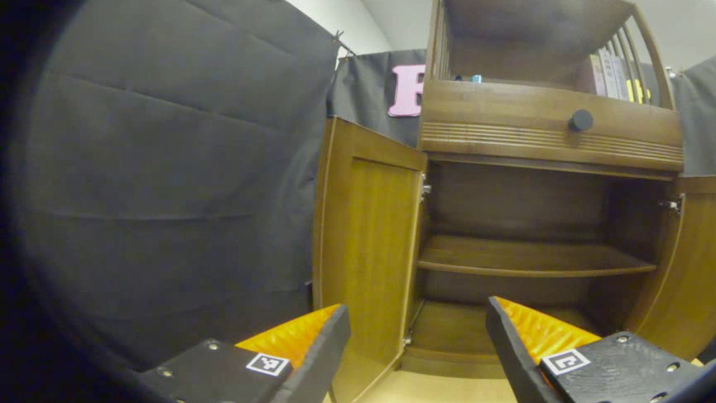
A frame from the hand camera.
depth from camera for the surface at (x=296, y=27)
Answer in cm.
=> The depth of the surface at (x=296, y=27) is 130.3 cm.
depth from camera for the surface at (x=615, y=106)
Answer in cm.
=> The depth of the surface at (x=615, y=106) is 34.5 cm.
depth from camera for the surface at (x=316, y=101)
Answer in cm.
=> The depth of the surface at (x=316, y=101) is 159.0 cm.
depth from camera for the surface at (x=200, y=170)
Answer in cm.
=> The depth of the surface at (x=200, y=170) is 98.7 cm.
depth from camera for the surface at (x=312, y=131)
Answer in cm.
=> The depth of the surface at (x=312, y=131) is 157.9 cm.
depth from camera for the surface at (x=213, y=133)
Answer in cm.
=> The depth of the surface at (x=213, y=133) is 101.5 cm.
